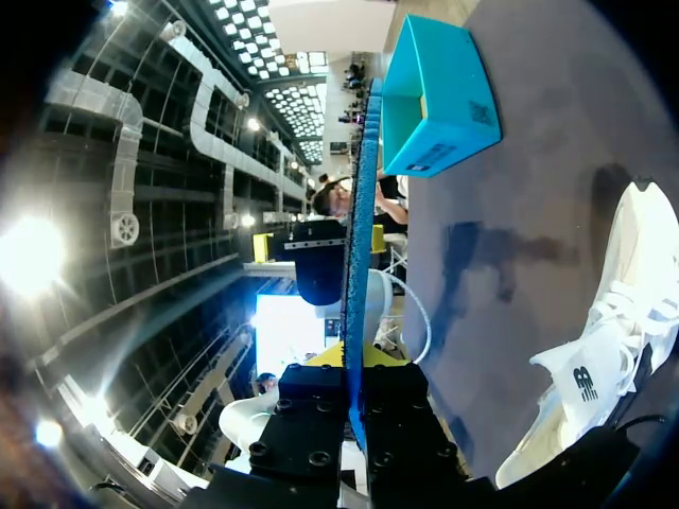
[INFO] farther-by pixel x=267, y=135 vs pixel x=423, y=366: 6.2 m
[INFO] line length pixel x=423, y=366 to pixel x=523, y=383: 0.5 m
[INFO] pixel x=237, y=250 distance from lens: 6.5 m
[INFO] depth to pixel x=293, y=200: 7.9 m
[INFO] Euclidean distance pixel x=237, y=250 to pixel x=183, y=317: 3.0 m
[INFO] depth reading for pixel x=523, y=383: 0.2 m
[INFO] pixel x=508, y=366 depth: 0.3 m
